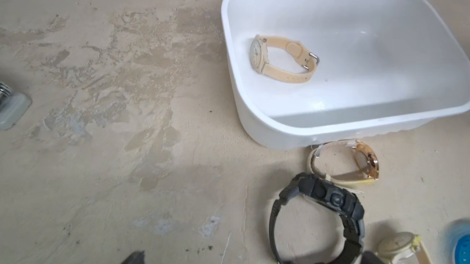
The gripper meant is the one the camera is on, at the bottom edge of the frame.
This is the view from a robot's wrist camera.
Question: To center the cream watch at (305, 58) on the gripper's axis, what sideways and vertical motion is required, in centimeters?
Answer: Right: 5.9 cm, then up: 2.4 cm

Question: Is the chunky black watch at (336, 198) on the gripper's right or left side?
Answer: Right

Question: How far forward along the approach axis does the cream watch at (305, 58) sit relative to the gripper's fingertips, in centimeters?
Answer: 21.9 cm

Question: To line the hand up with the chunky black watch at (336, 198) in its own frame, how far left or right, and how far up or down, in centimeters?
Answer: Right: 5.9 cm, then down: 3.6 cm

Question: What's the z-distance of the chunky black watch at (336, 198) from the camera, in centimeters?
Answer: 17.5 cm

